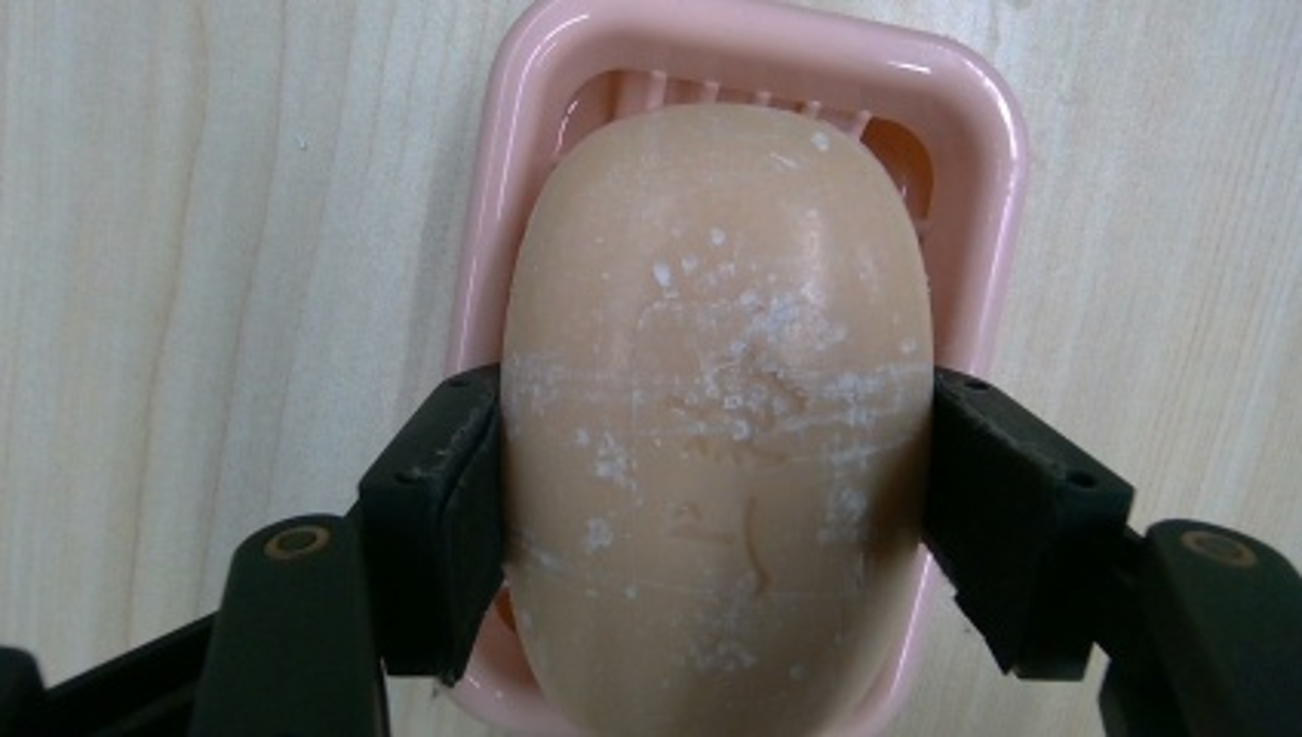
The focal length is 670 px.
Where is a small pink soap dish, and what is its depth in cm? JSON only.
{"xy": [603, 59], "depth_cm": 10.5}
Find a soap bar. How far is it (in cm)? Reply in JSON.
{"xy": [717, 348], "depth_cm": 7.3}
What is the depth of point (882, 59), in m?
0.10
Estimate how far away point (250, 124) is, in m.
0.13
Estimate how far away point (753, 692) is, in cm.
7.7
